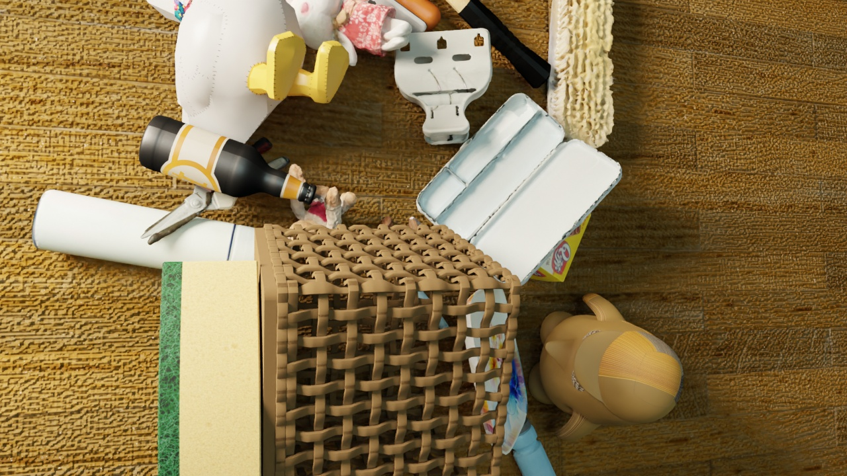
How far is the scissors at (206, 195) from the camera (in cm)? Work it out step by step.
Edges: (142, 238), (283, 156)
Physical size across the line of sight: about 18.3 cm
Size in the image = sqrt((283 - 142)^2 + (238 - 156)^2) = 163 px
Focal length: about 610 px
Distance = focal length * physical size / size in the image = 610 * 18.3 / 163 = 68.5 cm
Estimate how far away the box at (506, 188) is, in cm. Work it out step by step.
Edges: (561, 126), (462, 237)
Physical size across the line of sight: about 18.8 cm
Size in the image = sqrt((561 - 462)^2 + (237 - 126)^2) = 149 px
Distance = focal length * physical size / size in the image = 610 * 18.8 / 149 = 77.0 cm
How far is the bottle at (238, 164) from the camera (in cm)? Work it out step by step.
Edges: (142, 137), (314, 196)
Physical size across the line of sight: about 19.8 cm
Size in the image = sqrt((314 - 142)^2 + (196 - 137)^2) = 182 px
Distance = focal length * physical size / size in the image = 610 * 19.8 / 182 = 66.4 cm
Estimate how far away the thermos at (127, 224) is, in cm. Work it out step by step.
Edges: (33, 217), (253, 256)
Physical size across the line of sight: about 24.7 cm
Size in the image = sqrt((253 - 33)^2 + (256 - 217)^2) = 223 px
Distance = focal length * physical size / size in the image = 610 * 24.7 / 223 = 67.6 cm
